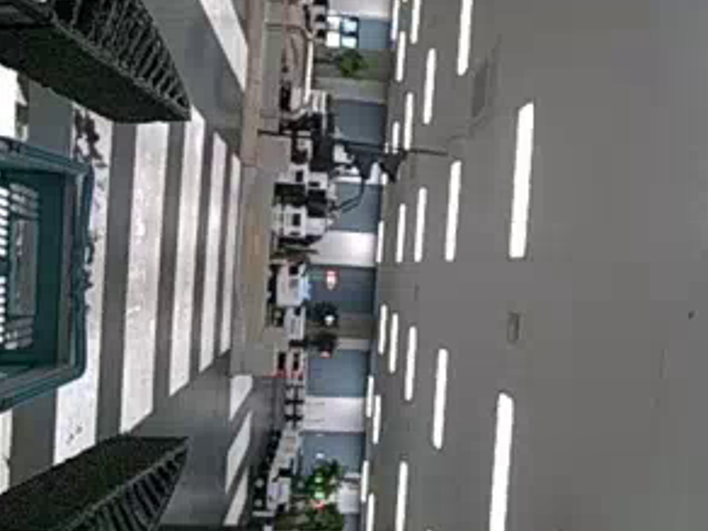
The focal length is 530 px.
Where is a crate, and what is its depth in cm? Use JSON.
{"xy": [23, 187], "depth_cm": 48.0}
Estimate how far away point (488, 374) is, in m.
4.94
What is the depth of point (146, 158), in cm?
315.8
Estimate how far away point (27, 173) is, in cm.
48.3
